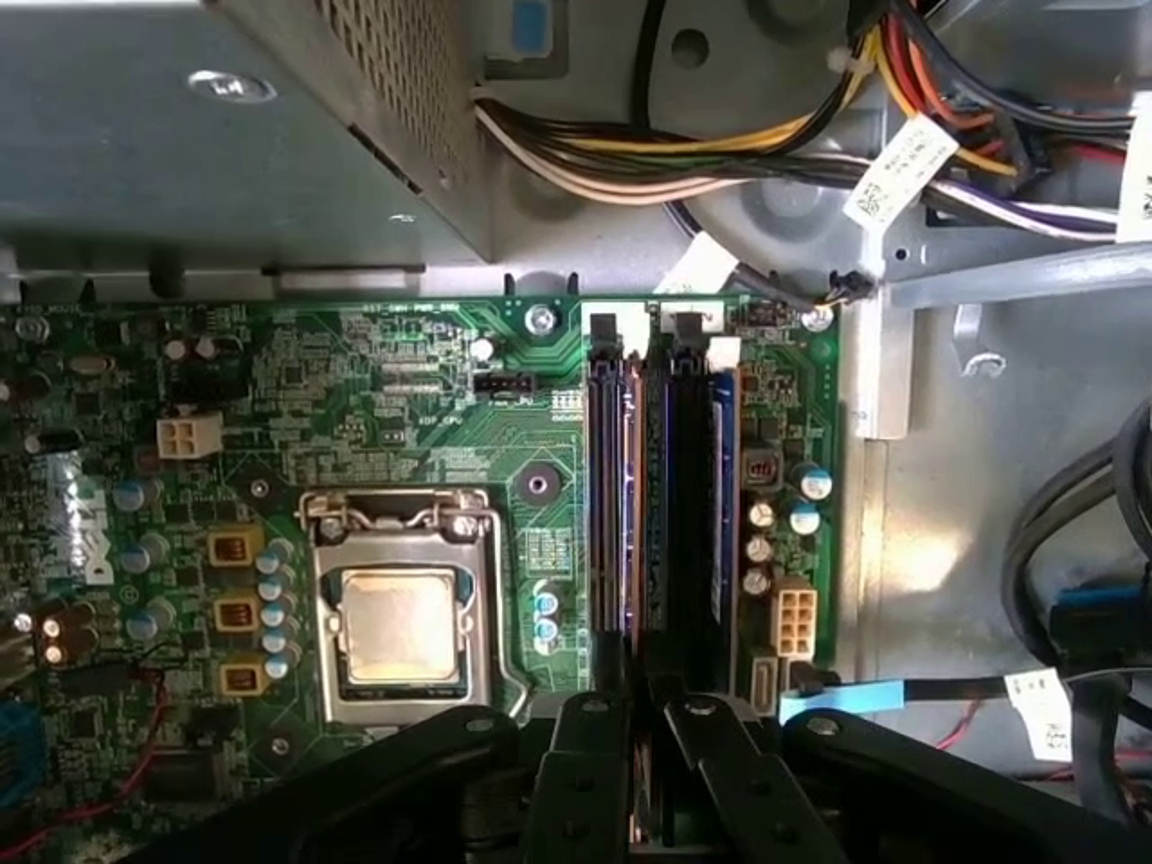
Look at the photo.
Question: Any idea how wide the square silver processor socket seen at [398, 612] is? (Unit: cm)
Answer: 3.0 centimetres

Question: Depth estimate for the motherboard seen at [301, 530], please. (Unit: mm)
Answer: 191 millimetres

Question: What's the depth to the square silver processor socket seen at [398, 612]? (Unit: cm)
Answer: 19.1 centimetres

